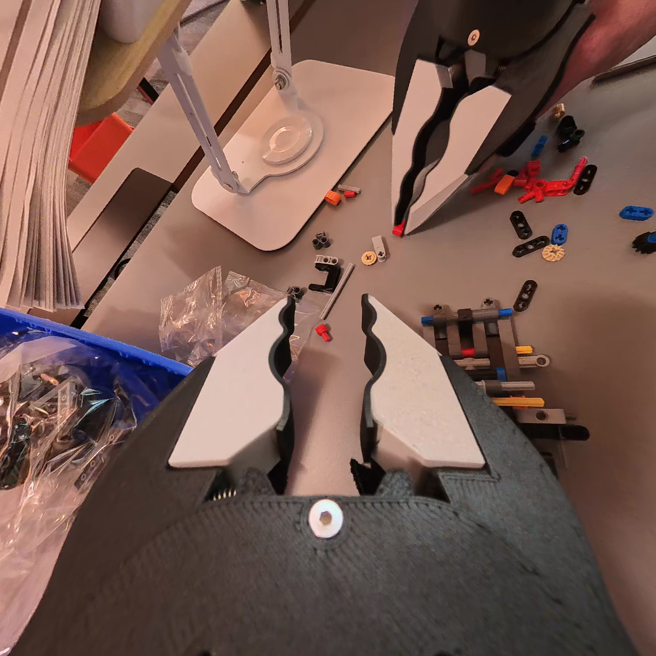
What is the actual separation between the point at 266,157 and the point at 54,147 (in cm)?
21.2

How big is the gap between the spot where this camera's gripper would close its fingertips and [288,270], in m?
0.124

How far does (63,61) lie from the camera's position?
0.367 feet

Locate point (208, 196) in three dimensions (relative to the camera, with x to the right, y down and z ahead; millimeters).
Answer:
(-139, -153, 320)

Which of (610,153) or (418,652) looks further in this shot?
(610,153)

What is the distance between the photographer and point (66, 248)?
14.5 centimetres

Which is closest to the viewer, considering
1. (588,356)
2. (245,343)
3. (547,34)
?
(245,343)

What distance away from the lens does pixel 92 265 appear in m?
0.357

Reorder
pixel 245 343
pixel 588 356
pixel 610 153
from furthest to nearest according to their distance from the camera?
1. pixel 610 153
2. pixel 588 356
3. pixel 245 343

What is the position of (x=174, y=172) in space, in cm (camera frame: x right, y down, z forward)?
(-20.1, -20.4, 36.0)

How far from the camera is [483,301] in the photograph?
188mm

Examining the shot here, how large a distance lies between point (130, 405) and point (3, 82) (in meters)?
0.148

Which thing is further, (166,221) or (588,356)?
(166,221)

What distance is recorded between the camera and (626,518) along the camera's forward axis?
0.149 meters

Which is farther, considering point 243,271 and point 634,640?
point 243,271

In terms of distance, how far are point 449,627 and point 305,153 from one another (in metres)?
0.336

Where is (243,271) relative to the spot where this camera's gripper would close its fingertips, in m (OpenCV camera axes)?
(-0.086, -0.041, 0.127)

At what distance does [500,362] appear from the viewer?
178 mm

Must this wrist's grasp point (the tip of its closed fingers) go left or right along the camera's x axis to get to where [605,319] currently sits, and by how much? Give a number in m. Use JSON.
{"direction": "right", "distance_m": 0.178}

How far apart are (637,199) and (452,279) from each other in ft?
0.427

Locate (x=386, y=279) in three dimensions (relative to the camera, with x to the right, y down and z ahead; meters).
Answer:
(0.049, -0.040, 0.230)

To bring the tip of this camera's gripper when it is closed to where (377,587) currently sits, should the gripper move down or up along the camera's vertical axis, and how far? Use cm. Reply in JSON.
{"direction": "down", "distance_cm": 5.5}

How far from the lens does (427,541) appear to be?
0.046 metres

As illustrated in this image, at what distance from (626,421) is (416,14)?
0.869 ft

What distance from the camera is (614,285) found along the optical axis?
180 millimetres

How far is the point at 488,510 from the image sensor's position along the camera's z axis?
5.4 cm

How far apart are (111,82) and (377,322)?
165 millimetres
